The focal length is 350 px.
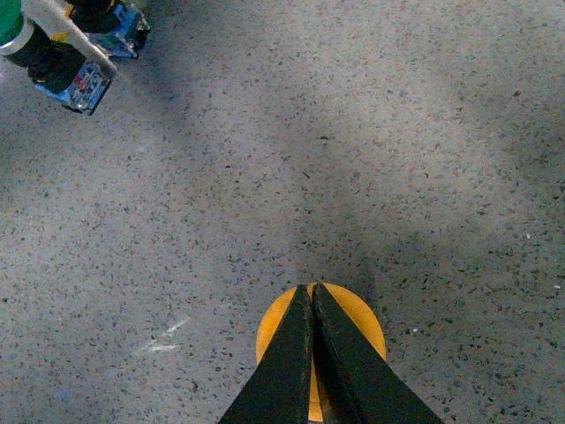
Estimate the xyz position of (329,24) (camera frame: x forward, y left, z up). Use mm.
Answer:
(231, -31, 127)

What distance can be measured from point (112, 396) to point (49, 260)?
0.100m

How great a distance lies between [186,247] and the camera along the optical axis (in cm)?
20.5

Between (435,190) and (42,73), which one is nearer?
(435,190)

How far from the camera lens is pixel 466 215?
0.562ft

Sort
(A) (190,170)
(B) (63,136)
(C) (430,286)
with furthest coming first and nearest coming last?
(B) (63,136), (A) (190,170), (C) (430,286)

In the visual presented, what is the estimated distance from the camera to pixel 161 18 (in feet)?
0.917

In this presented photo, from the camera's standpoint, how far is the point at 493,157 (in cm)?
17.7

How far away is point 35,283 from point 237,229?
14.1cm

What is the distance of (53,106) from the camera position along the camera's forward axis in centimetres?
27.9

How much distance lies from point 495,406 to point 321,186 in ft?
0.416

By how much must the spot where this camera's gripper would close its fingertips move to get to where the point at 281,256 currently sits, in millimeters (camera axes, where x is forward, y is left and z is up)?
(89, 9, 1)

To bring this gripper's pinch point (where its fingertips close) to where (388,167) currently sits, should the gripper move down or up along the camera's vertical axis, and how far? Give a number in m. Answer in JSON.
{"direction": "up", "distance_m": 0.049}

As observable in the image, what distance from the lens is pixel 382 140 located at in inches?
7.70

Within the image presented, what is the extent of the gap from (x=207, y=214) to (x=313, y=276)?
74mm

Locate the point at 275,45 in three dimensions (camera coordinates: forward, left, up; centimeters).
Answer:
(23.7, 0.5, 11.6)

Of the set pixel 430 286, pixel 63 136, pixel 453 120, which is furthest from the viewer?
pixel 63 136

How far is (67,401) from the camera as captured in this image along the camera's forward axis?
19.5cm

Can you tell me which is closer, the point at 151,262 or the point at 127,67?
the point at 151,262

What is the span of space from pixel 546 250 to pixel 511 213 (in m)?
0.021

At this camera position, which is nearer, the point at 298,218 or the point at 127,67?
the point at 298,218

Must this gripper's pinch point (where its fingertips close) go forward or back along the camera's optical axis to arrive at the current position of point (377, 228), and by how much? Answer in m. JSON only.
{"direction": "forward", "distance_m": 0.080}

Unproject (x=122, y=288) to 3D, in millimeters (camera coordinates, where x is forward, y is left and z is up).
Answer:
(208, 95, -43)

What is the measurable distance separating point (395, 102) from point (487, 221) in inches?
3.23

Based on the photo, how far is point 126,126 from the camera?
0.250 meters

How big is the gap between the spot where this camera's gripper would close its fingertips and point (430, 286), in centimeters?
9.0

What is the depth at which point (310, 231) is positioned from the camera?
18.9 cm
